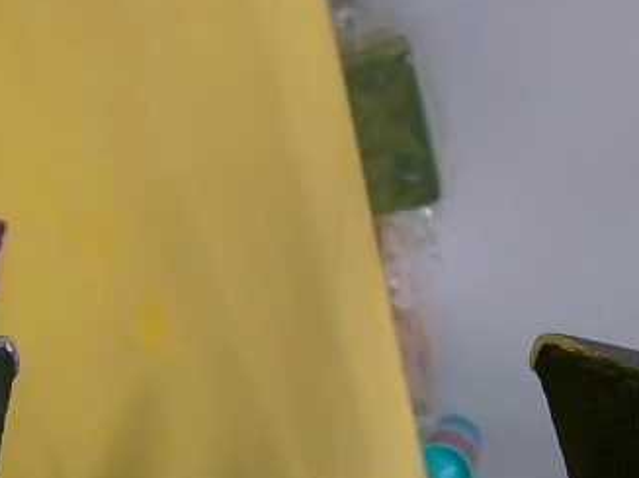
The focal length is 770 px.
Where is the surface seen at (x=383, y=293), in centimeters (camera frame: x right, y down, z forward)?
(4.6, 4.1, 58.1)

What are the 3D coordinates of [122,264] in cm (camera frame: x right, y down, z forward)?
(-4.4, 0.5, 16.8)

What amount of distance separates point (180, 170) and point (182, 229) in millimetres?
17

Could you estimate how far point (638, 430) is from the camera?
0.268ft

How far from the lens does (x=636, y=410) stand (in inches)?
3.23

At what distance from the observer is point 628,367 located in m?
0.086

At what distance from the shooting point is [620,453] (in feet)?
0.278

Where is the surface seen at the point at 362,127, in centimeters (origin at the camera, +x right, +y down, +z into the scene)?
(2.7, -7.4, 53.0)

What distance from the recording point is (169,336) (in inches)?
7.41

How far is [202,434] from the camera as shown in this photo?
0.659 feet

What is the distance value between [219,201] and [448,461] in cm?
56.8

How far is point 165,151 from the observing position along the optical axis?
0.668 feet

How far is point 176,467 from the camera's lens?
0.181 meters

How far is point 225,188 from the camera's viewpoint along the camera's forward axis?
251 millimetres

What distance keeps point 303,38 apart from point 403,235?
0.239 metres

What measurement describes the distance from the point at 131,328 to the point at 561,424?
0.101 metres
